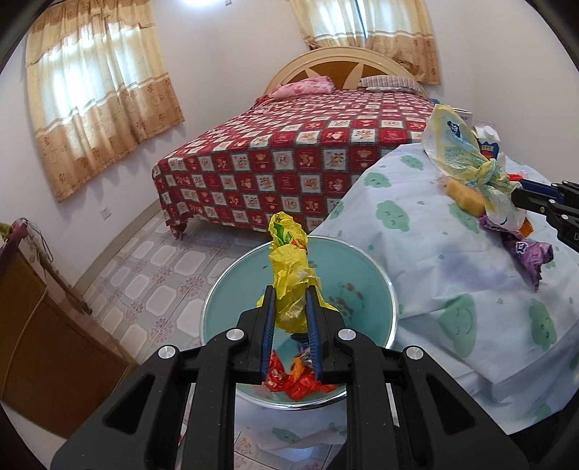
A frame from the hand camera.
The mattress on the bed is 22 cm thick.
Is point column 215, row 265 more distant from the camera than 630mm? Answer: yes
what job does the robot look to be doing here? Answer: Clearing up used wrappers
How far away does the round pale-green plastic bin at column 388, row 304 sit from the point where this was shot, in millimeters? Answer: 209
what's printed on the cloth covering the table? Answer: Green leaf-like shapes
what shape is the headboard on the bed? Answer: The headboard has a rounded, arched top.
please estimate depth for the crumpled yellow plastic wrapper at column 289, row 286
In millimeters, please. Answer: 116
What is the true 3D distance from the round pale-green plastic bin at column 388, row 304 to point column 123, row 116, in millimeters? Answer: 2183
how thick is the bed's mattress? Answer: The mattress is 22 cm thick.
